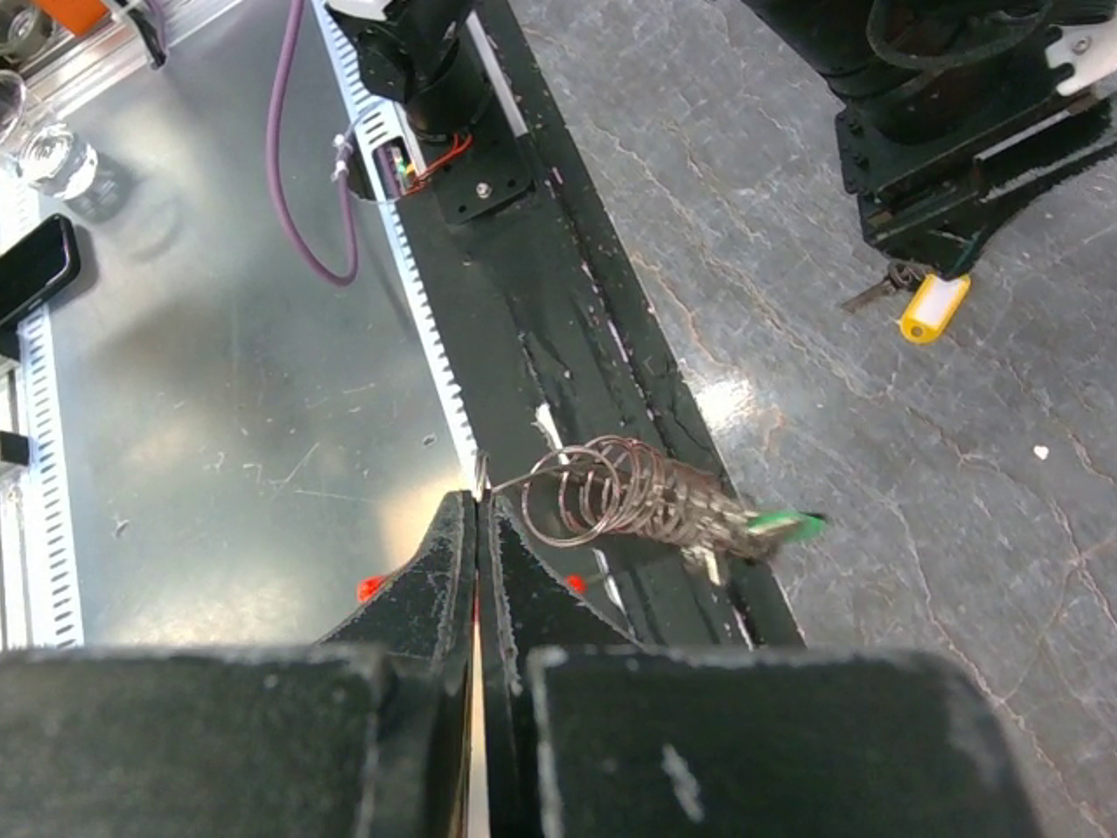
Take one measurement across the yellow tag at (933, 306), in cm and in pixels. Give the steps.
Real size ≈ 3.7 cm
Edge pixels: (912, 341), (949, 281)
Size in pixels = √((949 - 912)² + (341 - 281)²) = 70 px
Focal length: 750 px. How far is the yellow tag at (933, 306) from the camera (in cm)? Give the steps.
Depth = focal length × real size / size in pixels = 750 × 3.7 / 70 = 39.6 cm
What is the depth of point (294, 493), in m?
0.545
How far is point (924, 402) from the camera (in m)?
0.417
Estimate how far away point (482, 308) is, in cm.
52.9
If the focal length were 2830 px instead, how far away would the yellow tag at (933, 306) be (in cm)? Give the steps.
Depth = focal length × real size / size in pixels = 2830 × 3.7 / 70 = 149.6 cm
